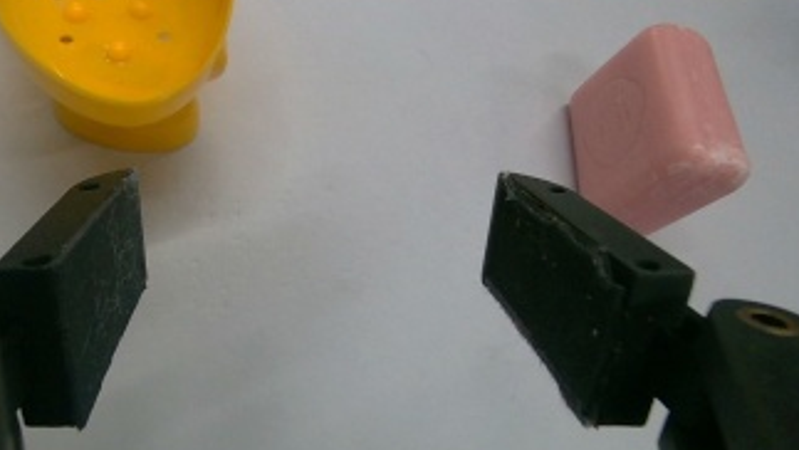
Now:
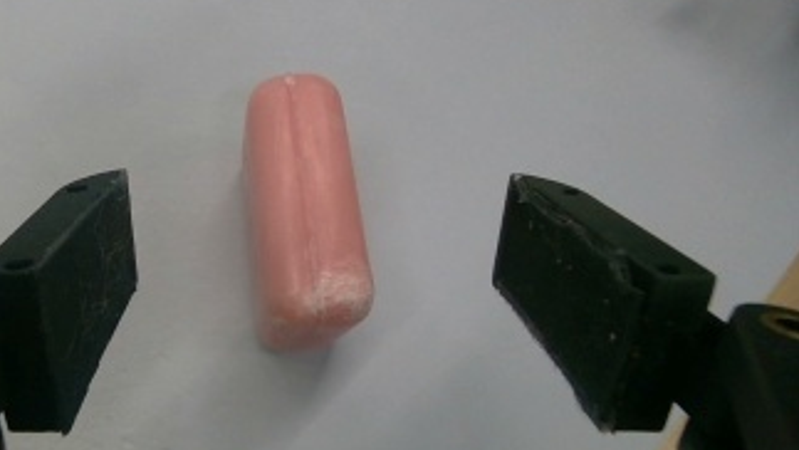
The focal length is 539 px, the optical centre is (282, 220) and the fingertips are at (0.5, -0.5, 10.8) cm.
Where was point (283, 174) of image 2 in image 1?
[679, 81]
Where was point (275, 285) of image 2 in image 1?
[676, 143]
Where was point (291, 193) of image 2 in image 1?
[687, 93]
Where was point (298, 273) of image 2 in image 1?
[700, 137]
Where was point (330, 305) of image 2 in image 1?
[727, 163]
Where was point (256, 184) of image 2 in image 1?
[651, 89]
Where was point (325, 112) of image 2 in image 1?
[704, 56]
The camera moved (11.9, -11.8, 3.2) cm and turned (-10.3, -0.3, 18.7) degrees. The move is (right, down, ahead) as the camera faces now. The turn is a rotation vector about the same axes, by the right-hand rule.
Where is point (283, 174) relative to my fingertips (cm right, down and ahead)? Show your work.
Same point in image 1: (679, 81)
Lens distortion: small
With the camera's turn undone = (679, 81) rotated by (10.3, 0.3, -18.7) degrees = (631, -164)
Parallax in x = 631 - 283 = 348 px
Pixels from centre = 631 - 282 = 349 px
Depth = (focal length * move right - pixels from centre * move ahead) / parallax = (539 * 11.9 - 349 * 3.2) / 348 = (6414.1 - 1116.8) / 348 = 5297.3 / 348 = 15.2 cm
Right of the camera = (x - centre x) * depth / focal length = (283 - 282) * 15.2 / 539 = 0.0 cm
Down from the camera = (y - centre y) * depth / focal length = (174 - 220) * 15.2 / 539 = -1.3 cm
Offset = (right, down, depth) - fingertips = (0.0, -1.3, 15.2) - (0.5, -0.5, 10.8) = (-0.5, -0.8, 4.4) cm
Would closing now pinch that exact spot? no
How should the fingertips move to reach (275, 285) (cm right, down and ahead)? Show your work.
Same point in image 1: (676, 143)
Lens distortion: small
With the camera's turn undone = (676, 143) rotated by (10.3, 0.3, -18.7) degrees = (641, -93)
Parallax in y = -93 - 285 = -378 px
Pixels from centre = -93 - 220 = -313 px
Depth = (focal length * move down - pixels from centre * move ahead) / parallax = (539 * (-11.8) - (-313) * 3.2) / (-378) = (-6360.2 - (-1001.6)) / (-378) = -5358.6 / (-378) = 14.2 cm
Right of the camera = (x - centre x) * depth / focal length = (275 - 282) * 14.2 / 539 = -0.2 cm
Down from the camera = (y - centre y) * depth / focal length = (285 - 220) * 14.2 / 539 = 1.7 cm
Offset = (right, down, depth) - fingertips = (-0.2, 1.7, 14.2) - (0.5, -0.5, 10.8) = (-0.7, 2.2, 3.4) cm
Would closing now pinch that exact spot? no
